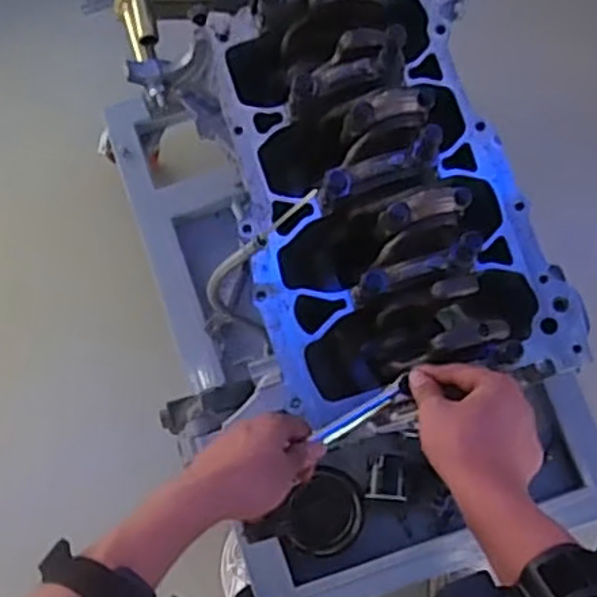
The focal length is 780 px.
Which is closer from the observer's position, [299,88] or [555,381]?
[299,88]

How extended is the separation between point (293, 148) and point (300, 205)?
0.312ft

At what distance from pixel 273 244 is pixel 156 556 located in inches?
11.81

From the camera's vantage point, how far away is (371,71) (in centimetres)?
65.6

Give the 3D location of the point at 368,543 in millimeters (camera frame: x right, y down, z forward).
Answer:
(109, 383, 1185)

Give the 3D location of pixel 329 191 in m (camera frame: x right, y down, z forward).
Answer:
(0.024, -0.085, 0.638)

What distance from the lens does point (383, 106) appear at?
0.634 metres

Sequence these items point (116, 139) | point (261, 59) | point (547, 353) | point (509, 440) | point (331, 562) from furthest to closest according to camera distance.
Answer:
point (116, 139), point (331, 562), point (261, 59), point (547, 353), point (509, 440)

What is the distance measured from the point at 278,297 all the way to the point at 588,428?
0.744 meters

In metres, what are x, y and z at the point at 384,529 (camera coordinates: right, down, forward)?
(0.135, 0.363, 1.192)

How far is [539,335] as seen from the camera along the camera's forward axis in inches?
25.17

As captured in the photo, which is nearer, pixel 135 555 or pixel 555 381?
pixel 135 555

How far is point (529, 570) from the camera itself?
0.433m

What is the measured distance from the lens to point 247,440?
1.674ft

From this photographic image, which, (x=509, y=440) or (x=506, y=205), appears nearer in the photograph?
(x=509, y=440)

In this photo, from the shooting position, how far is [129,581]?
421 mm

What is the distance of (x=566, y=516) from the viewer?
1.188 metres

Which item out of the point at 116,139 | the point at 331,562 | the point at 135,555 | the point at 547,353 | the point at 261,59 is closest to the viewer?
the point at 135,555

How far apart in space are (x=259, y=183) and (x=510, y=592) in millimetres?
392

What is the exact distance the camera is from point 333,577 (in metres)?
1.176

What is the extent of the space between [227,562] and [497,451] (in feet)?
2.986

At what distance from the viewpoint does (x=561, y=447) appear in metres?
1.221

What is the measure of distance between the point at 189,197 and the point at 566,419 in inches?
28.12
